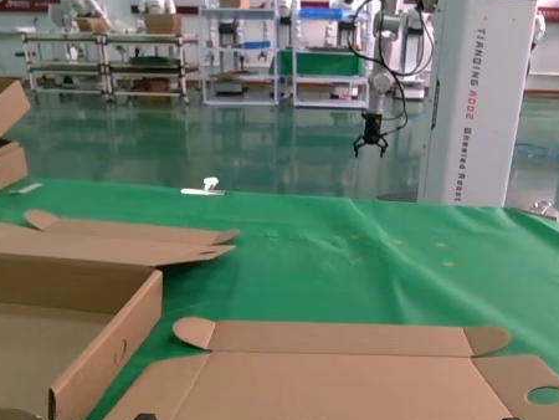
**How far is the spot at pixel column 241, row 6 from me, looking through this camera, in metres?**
Its depth is about 4.497 m.

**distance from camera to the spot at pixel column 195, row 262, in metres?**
Its depth is about 0.579 m.

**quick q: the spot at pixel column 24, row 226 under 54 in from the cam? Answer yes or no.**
Yes

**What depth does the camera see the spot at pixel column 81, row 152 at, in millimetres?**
Around 3141 mm.

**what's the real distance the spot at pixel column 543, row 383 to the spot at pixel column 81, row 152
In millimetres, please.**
~3187 mm

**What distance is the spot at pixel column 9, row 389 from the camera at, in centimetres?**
It's roughly 38.1 cm from the lens.

